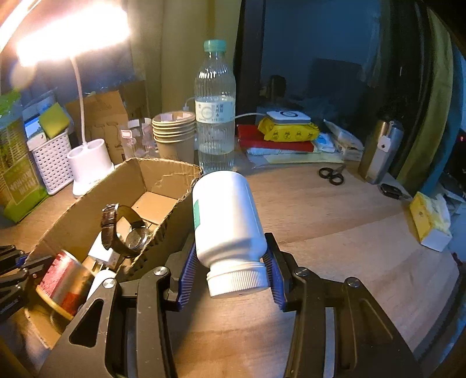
In the photo, the watch appears, relative to the pill bottle, more to the left.
Given the location of the cardboard box at pixel (x=172, y=186), the move that brings the watch at pixel (x=122, y=230) there in camera terms is 2.6 inches right, 2.4 inches up and 1.6 inches forward.
